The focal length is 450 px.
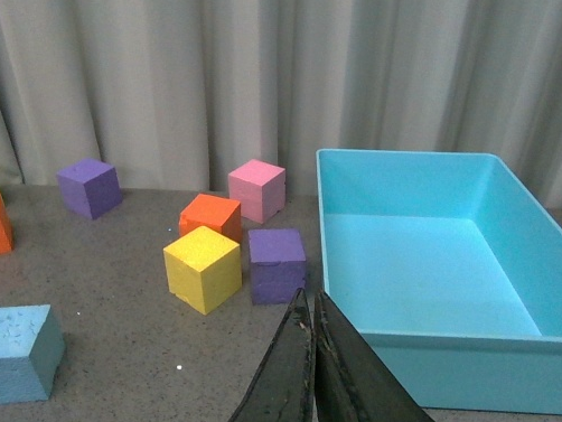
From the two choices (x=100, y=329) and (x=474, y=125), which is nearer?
(x=100, y=329)

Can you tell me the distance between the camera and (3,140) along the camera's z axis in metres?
0.68

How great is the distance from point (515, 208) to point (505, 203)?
27 mm

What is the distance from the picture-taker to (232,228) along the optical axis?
21.56 inches

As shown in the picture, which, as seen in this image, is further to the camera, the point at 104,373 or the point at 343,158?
the point at 343,158

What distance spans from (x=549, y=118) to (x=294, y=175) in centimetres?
38.4

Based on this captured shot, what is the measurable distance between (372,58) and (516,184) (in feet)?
0.86

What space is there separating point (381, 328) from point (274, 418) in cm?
42.7

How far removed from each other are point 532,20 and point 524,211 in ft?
0.85

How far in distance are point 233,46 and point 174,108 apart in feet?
0.40

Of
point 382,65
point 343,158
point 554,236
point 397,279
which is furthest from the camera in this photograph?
point 382,65

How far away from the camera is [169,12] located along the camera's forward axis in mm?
568

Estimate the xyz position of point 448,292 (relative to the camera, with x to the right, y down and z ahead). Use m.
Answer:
(0.190, 0.093, 0.518)

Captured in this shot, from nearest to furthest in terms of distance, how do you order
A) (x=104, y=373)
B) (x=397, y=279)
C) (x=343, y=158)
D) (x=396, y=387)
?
(x=396, y=387) < (x=104, y=373) < (x=397, y=279) < (x=343, y=158)

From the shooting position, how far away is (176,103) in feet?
2.08

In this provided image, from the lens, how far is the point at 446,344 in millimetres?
334

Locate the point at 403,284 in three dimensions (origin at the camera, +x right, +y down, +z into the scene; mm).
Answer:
(142, 86, 526)

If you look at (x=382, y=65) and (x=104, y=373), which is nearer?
(x=104, y=373)

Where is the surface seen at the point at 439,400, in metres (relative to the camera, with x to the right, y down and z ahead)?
(0.132, 0.158, 0.380)

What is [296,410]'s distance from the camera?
0.07m

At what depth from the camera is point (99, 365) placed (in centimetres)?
41.9

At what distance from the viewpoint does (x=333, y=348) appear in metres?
0.08

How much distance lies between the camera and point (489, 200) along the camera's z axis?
0.60 metres
